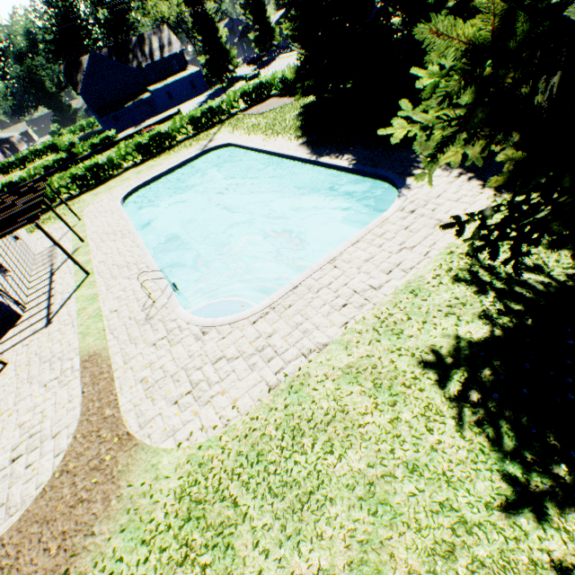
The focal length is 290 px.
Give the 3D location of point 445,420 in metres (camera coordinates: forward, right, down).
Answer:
(5.23, 2.87, 2.43)

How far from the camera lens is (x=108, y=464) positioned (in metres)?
6.64

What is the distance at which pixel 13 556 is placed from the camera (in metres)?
5.82

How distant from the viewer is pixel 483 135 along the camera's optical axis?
5.90 metres

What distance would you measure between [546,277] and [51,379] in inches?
562

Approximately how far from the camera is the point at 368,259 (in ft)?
29.0

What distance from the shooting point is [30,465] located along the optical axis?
23.7ft

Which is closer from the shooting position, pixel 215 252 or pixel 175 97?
pixel 215 252

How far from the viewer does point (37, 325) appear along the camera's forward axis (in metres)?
12.0

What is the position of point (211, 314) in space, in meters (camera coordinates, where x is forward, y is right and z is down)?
(9.38, -2.48, 0.86)

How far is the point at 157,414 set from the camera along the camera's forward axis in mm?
7172

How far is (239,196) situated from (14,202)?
523 inches

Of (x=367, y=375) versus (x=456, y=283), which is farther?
(x=456, y=283)

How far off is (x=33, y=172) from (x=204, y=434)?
4799 centimetres

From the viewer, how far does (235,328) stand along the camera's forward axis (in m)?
8.46

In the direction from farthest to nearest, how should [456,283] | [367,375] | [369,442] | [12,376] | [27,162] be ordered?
[27,162] > [12,376] > [456,283] > [367,375] > [369,442]

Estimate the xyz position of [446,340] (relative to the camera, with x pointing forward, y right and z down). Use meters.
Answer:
(6.29, 3.47, 1.15)

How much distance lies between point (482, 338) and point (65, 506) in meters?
9.65

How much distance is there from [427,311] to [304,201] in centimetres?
1248

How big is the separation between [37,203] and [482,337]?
1913 cm

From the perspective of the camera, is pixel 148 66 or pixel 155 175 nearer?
pixel 155 175

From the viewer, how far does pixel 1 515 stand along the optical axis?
257 inches

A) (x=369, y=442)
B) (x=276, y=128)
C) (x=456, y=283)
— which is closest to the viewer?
(x=369, y=442)
